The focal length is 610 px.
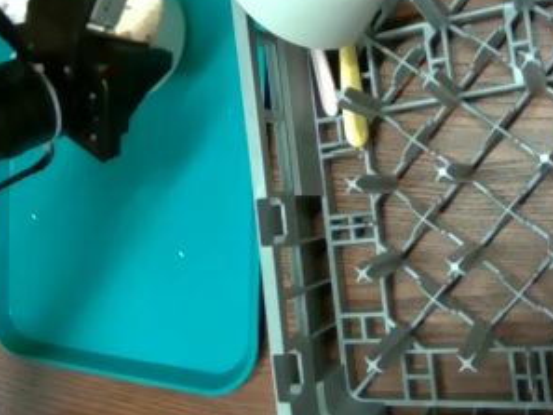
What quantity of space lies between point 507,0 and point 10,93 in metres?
0.320

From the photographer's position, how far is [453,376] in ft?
1.354

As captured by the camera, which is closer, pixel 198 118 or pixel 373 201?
pixel 373 201

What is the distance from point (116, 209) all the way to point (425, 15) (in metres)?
0.312

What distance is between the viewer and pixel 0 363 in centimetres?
61.1

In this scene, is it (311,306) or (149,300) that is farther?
(149,300)

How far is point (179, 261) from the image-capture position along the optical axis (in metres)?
0.515

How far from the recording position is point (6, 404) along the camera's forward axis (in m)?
0.609

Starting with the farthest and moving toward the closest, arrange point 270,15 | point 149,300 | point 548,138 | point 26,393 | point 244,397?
point 26,393 → point 149,300 → point 244,397 → point 548,138 → point 270,15

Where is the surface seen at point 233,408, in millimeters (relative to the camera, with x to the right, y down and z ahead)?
(-35, 163, 495)

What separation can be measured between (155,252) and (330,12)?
0.271m

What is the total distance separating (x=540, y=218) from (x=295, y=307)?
0.168m

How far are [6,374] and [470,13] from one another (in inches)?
21.30

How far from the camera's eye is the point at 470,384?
409mm

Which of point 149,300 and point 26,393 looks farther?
point 26,393

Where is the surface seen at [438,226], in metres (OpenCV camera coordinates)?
(0.110, 0.012, 0.413)

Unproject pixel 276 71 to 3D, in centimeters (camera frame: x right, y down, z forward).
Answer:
(0.0, -9.1, 40.0)

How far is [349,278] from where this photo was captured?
17.32 inches

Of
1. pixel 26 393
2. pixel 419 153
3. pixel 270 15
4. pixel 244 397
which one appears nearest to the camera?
pixel 270 15

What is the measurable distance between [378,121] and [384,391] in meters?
0.191

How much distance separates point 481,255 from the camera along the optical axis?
40.5 centimetres

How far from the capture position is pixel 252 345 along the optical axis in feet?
1.576

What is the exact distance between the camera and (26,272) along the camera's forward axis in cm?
59.3
